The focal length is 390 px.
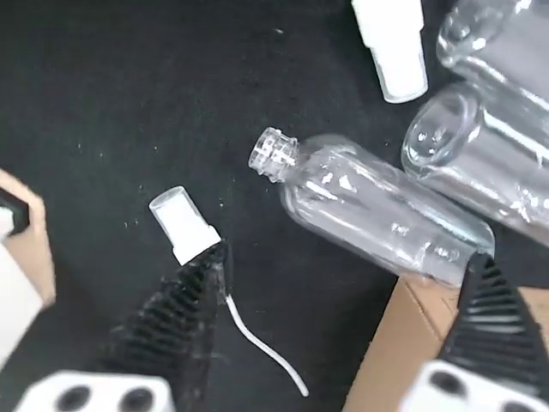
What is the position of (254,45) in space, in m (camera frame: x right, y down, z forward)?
(-0.006, -0.063, 0.160)

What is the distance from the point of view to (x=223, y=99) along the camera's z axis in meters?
0.168

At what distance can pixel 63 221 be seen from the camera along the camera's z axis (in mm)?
185

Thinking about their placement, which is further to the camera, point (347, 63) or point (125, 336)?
point (347, 63)

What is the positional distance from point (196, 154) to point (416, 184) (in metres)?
0.107

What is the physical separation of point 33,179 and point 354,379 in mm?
219

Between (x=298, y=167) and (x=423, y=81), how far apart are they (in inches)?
2.53

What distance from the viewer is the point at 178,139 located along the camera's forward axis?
0.570 ft

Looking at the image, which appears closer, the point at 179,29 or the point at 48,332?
the point at 179,29

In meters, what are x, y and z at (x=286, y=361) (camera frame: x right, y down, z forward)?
(0.010, 0.100, 0.243)

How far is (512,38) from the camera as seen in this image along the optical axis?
0.546 feet

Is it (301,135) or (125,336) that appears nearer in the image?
(125,336)

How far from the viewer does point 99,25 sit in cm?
15.1

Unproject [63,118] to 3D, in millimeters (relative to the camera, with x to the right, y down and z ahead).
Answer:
(-86, -35, 165)

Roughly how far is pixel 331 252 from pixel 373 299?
0.136ft

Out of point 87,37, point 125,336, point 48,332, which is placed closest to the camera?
point 125,336

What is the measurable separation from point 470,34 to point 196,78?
0.116m

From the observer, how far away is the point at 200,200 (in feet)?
0.622

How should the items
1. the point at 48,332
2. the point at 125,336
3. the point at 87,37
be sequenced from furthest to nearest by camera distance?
the point at 48,332 → the point at 87,37 → the point at 125,336

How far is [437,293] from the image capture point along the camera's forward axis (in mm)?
199

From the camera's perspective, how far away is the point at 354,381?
25.3 cm

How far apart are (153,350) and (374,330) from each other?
7.03 inches

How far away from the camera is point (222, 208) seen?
0.632 ft
